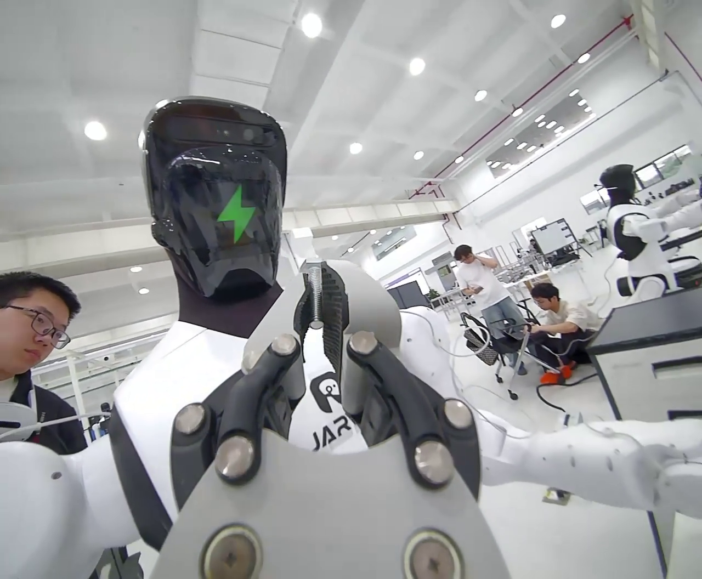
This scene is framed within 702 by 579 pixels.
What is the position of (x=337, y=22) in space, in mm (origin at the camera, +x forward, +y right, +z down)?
(2934, -2, -3007)

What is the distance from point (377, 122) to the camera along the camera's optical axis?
443.2 centimetres

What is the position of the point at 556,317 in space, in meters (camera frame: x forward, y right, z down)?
(2.019, 1.764, 0.319)

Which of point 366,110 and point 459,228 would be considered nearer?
point 366,110

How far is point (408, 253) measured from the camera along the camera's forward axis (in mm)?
6775

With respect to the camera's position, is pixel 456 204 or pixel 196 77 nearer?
pixel 196 77

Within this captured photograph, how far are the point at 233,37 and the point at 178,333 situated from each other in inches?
143.39

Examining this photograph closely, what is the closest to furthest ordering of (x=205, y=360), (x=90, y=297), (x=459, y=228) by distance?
(x=205, y=360) < (x=90, y=297) < (x=459, y=228)

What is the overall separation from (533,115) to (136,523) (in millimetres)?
7648

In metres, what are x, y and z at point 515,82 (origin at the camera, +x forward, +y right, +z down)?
(4.546, 3.308, -3.635)

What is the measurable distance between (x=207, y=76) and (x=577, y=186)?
667.4cm

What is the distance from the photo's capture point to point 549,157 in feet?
17.355

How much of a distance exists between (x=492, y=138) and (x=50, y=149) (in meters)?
7.764

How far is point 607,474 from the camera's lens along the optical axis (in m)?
0.286

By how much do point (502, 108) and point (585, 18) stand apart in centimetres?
178.9

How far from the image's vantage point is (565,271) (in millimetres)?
3939

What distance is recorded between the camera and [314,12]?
9.012ft

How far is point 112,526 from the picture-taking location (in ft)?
0.621

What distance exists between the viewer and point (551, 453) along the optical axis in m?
0.352

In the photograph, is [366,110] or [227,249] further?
[366,110]

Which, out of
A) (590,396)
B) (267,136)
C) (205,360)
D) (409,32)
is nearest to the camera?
(205,360)

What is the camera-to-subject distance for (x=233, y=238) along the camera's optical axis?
0.969 ft

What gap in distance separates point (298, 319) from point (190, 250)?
236 mm
